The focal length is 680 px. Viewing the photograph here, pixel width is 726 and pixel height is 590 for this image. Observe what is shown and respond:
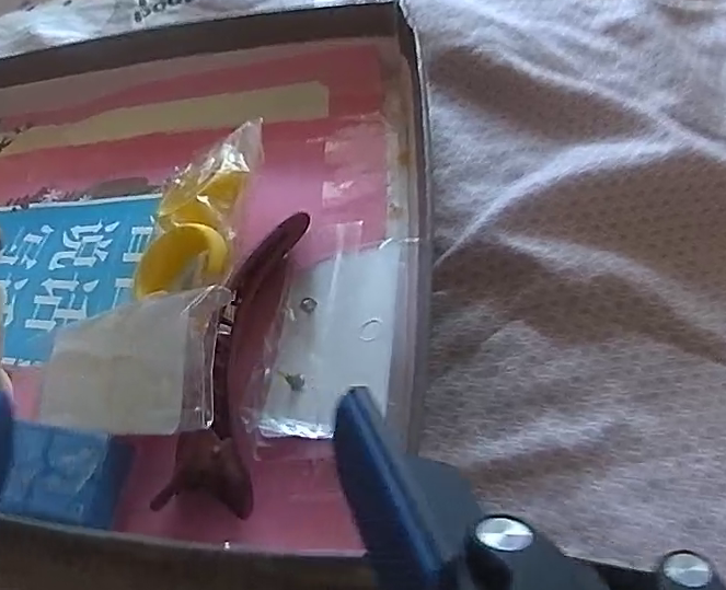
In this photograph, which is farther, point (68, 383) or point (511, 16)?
point (511, 16)

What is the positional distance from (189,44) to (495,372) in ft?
0.656

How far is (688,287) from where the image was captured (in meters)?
0.201

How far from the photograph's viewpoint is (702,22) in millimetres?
278

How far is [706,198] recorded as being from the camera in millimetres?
205

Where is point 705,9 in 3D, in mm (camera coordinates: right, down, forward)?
(182, -132, 286)

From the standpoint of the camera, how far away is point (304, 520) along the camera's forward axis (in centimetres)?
17.6

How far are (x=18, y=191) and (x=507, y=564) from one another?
0.916 ft

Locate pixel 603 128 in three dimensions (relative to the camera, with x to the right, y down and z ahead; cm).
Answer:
(9.2, -5.7, 23.3)

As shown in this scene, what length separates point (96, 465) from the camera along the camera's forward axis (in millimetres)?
170

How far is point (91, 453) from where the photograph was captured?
0.172m

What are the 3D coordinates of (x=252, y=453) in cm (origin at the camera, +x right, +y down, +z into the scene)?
(-2.9, 4.3, 17.9)

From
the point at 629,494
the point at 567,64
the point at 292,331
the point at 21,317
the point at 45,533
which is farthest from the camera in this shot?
the point at 567,64

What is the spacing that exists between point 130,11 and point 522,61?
241mm

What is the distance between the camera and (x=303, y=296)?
0.681 feet

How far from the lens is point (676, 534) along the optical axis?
160 mm

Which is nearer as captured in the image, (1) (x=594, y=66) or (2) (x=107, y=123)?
(1) (x=594, y=66)

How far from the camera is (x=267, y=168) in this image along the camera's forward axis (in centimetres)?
26.6

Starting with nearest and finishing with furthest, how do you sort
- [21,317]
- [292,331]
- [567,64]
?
[292,331] < [21,317] < [567,64]

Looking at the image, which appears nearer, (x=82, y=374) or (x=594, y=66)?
(x=82, y=374)

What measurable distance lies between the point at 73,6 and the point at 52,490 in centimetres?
34.3

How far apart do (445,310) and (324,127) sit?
103 mm

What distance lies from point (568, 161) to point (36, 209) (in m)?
0.220
